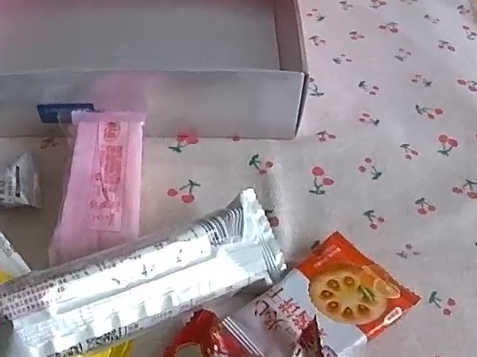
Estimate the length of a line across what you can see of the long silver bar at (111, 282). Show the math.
Actual span: about 3.3 cm
Endpoints: (101, 251), (130, 338)
Span in pixels = sqrt((130 - 101)^2 + (338 - 251)^2) = 92 px
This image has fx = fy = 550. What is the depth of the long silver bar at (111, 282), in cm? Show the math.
Depth = focal length * actual span / span in pixels = 550 * 3.3 / 92 = 19.7 cm
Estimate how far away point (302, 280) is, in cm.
22.9
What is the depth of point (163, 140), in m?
0.293
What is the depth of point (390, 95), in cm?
32.1
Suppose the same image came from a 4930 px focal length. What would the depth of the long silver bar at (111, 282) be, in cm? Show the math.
Depth = focal length * actual span / span in pixels = 4930 * 3.3 / 92 = 176.8 cm
